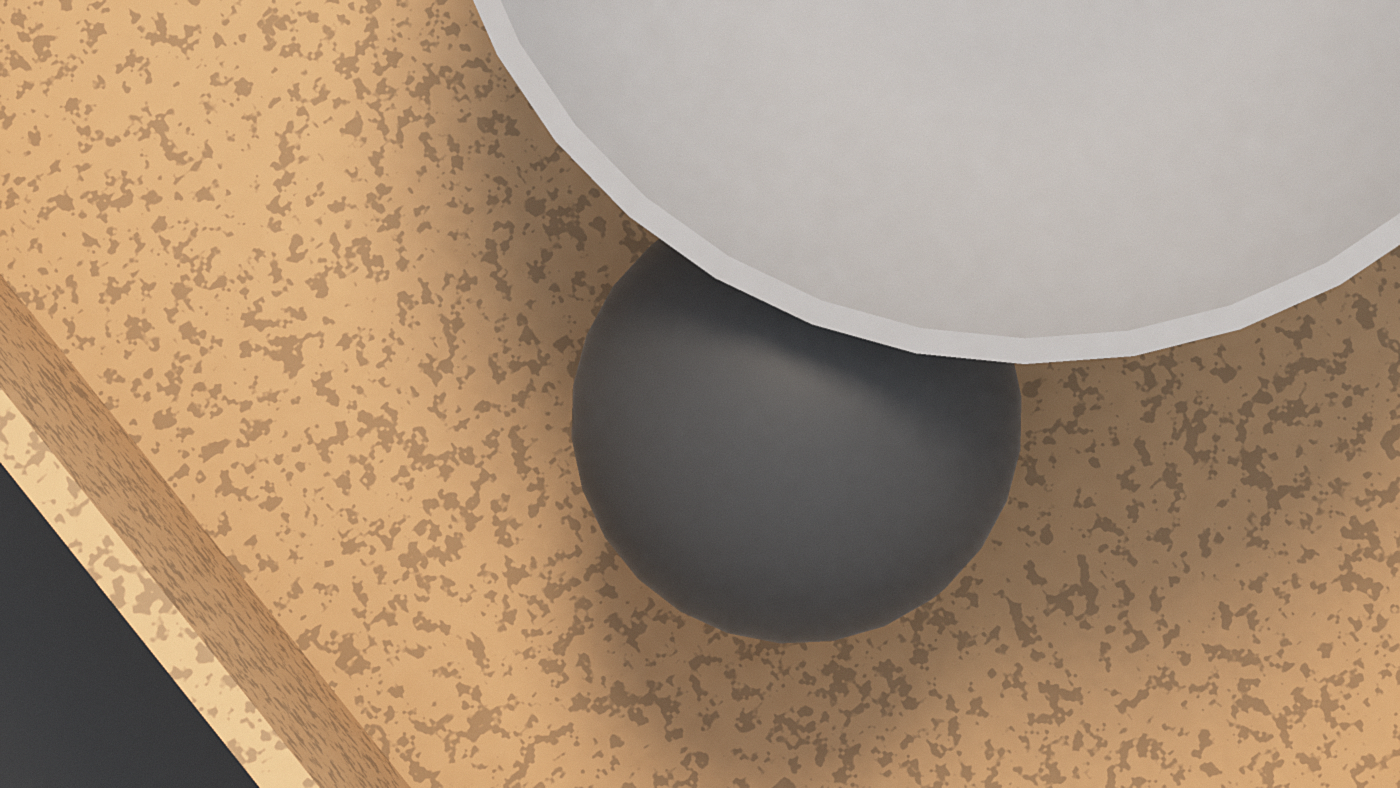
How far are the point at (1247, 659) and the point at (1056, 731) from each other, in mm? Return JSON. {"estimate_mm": 27}
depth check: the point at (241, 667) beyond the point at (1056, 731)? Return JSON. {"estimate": false}
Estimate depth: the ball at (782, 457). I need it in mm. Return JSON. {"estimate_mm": 392}
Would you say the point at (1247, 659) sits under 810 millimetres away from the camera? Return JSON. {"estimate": true}
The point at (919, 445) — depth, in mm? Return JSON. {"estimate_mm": 396}
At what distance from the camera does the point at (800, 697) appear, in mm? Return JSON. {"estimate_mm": 447}
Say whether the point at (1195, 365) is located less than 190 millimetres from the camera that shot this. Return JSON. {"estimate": false}
